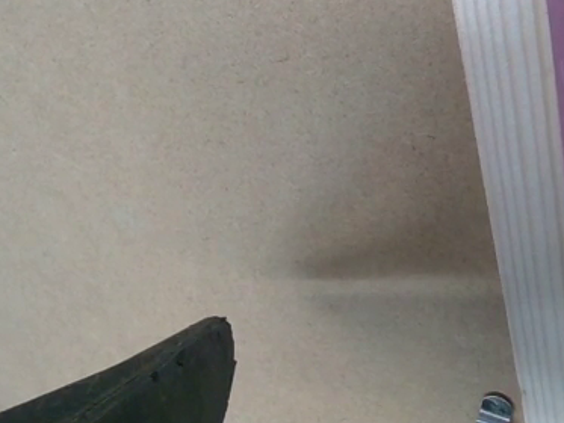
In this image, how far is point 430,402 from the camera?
0.597ft

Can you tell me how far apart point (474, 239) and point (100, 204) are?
120 mm

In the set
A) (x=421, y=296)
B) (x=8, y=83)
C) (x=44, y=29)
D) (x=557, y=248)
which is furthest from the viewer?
(x=8, y=83)

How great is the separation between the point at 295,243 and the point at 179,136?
0.04 meters

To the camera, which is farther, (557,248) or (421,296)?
(421,296)

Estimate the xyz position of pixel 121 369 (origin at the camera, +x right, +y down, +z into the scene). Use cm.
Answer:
(-2.5, 2.6, 11.4)

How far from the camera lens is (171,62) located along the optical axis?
16.9 cm

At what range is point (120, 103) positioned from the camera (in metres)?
0.19

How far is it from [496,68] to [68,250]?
16.9 centimetres

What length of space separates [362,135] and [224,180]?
46 mm

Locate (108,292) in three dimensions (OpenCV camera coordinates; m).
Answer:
(-0.057, 0.028, 0.240)

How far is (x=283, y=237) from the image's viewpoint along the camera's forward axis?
0.18 metres

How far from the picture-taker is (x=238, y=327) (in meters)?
0.21

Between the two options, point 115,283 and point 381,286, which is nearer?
point 381,286

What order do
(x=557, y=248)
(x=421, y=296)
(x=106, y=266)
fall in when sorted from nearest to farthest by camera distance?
(x=557, y=248), (x=421, y=296), (x=106, y=266)

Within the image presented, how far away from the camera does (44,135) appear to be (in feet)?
0.69

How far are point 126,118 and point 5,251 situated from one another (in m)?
0.10

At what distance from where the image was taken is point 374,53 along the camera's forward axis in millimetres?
137

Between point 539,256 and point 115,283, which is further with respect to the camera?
point 115,283

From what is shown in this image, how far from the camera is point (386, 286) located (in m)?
0.17

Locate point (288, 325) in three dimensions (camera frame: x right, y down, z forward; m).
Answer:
(0.002, 0.034, 0.198)

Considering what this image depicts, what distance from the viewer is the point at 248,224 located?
0.605 feet

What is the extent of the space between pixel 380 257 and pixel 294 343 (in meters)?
0.05
